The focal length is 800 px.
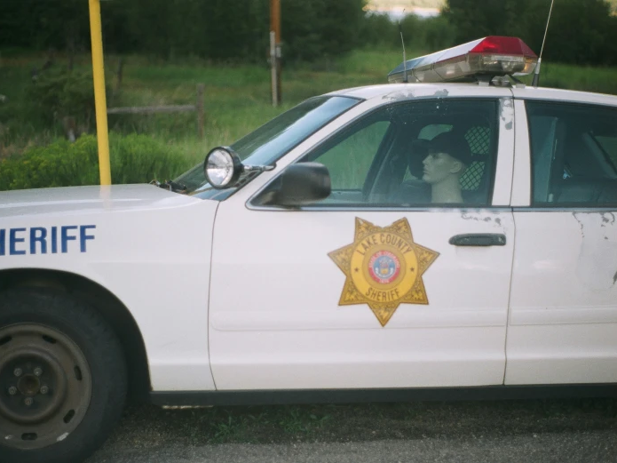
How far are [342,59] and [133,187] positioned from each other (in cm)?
1645

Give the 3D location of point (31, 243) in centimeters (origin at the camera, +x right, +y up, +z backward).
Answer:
(-110, -5, -315)

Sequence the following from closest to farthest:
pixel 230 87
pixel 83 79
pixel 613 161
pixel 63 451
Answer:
pixel 63 451 → pixel 613 161 → pixel 83 79 → pixel 230 87

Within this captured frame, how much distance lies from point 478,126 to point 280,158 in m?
0.93

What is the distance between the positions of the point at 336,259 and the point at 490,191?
77 cm

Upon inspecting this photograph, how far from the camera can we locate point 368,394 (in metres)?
3.42

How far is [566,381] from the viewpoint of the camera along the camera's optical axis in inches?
140

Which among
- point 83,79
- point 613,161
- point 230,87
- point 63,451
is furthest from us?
point 230,87

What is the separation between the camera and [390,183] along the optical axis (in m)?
3.52

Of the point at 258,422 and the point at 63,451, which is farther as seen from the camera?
the point at 258,422

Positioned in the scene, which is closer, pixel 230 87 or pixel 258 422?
pixel 258 422

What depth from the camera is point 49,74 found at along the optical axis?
16.2 m

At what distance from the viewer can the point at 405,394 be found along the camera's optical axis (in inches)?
136

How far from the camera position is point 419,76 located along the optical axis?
4.42 m

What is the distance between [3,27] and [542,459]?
2118 centimetres

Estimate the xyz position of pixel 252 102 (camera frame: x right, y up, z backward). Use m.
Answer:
(-1.25, 2.88, -17.81)

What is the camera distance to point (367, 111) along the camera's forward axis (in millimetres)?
3487

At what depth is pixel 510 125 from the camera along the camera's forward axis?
3.57m

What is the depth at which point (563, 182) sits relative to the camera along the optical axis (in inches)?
143

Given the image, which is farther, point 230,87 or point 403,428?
point 230,87

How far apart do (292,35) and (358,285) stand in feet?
57.5

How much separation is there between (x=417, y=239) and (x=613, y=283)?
2.98ft

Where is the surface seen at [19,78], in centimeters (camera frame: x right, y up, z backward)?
(-744, 393, -2034)
